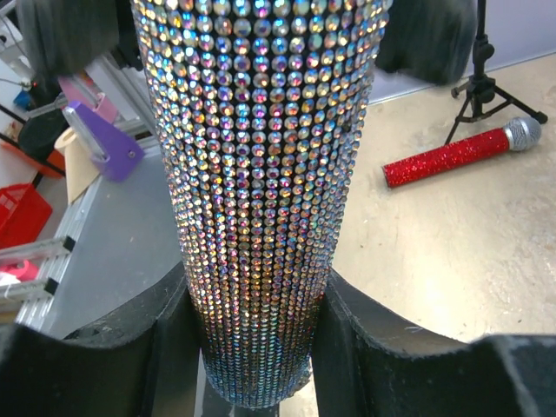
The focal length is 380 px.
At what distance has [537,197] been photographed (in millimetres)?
546

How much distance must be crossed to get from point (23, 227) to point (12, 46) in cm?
157.3

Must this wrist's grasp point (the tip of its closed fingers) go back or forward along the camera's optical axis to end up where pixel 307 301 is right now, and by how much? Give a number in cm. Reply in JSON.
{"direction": "back", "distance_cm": 5.0}

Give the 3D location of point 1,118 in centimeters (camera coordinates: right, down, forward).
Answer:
(-157.2, -51.1, 205.1)

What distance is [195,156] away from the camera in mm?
70

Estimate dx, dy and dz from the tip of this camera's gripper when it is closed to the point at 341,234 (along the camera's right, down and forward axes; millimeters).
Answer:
(112, 14, 474)

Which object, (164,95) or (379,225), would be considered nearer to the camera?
(164,95)

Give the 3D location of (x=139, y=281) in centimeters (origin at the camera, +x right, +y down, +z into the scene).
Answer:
(-26.6, 13.9, 70.7)

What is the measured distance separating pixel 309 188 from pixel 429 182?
599 mm

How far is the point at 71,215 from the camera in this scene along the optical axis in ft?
3.04

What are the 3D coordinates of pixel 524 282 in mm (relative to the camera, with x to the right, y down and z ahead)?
(309, 93, 483)

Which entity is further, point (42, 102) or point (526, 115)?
point (42, 102)

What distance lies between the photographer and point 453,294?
1.653ft

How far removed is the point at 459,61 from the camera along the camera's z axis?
0.07 meters

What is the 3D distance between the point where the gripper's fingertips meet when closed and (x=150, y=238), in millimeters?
670

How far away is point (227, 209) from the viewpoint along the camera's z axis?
7.6 centimetres

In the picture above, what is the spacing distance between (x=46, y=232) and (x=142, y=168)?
6.216ft

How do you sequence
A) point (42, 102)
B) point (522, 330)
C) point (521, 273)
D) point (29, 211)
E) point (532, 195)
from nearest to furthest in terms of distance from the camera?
1. point (522, 330)
2. point (521, 273)
3. point (532, 195)
4. point (42, 102)
5. point (29, 211)

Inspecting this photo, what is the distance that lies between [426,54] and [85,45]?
0.210 feet

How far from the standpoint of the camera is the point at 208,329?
103 mm

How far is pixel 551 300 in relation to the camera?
462mm

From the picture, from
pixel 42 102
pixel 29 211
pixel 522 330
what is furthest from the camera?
pixel 29 211

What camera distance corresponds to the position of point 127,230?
81.0cm

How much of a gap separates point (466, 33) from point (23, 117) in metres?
2.56

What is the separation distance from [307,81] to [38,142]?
84.62 inches

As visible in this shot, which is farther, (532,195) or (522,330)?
(532,195)

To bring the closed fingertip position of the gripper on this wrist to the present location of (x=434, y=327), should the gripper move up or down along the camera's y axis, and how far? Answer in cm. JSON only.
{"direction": "down", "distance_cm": 12.4}
